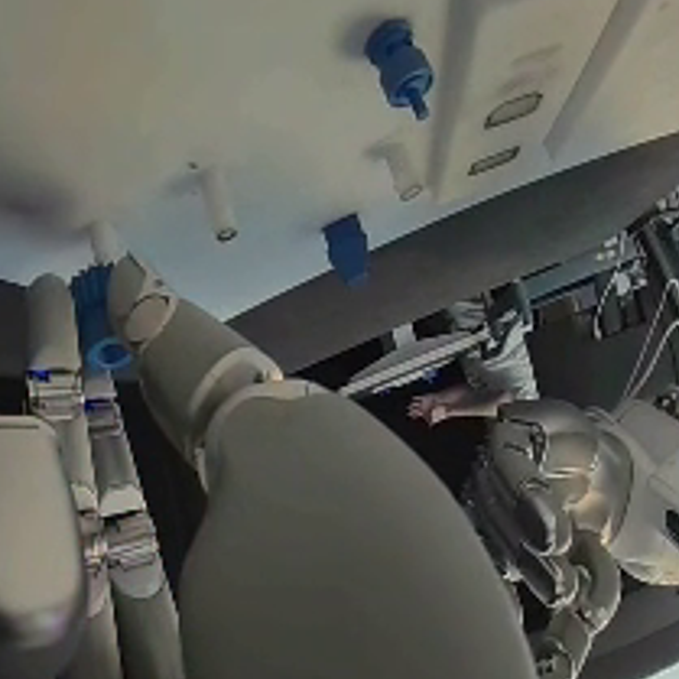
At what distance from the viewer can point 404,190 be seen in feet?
0.595

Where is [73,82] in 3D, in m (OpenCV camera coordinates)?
(-0.056, -0.050, 0.083)

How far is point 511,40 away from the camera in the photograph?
13.0cm

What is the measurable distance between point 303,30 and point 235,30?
0.019 metres

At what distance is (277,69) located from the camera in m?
0.115

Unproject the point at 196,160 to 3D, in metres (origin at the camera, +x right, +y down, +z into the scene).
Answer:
(-0.043, -0.047, 0.134)

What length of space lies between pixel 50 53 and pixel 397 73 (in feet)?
0.282

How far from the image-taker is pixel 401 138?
0.578 ft

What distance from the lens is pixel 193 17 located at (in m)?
0.087

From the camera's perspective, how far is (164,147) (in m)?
0.120

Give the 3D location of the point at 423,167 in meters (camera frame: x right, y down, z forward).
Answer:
(0.040, -0.063, 0.203)

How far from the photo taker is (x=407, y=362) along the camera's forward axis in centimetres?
163.7

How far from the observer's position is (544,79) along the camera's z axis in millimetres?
157

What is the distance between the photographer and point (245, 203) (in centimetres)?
17.2

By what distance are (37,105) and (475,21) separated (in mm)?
116
